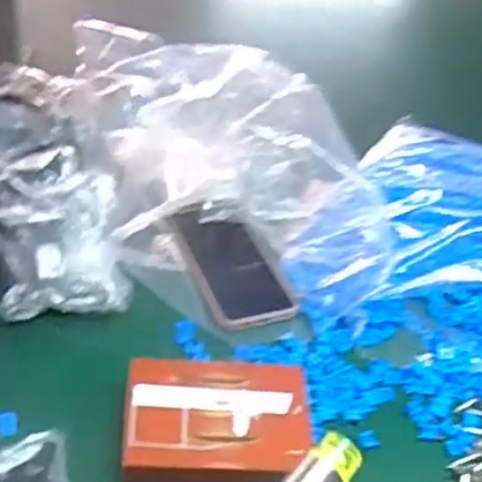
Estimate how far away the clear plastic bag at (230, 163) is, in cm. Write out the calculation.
Edge pixels: (112, 235), (389, 235)
Actual size ~ 27.7 cm
Apparent size = 389 - 112 = 277 px
Focal length ~ 740 px
Distance from the camera = focal length * actual size / apparent size = 740 * 27.7 / 277 = 74.0 cm
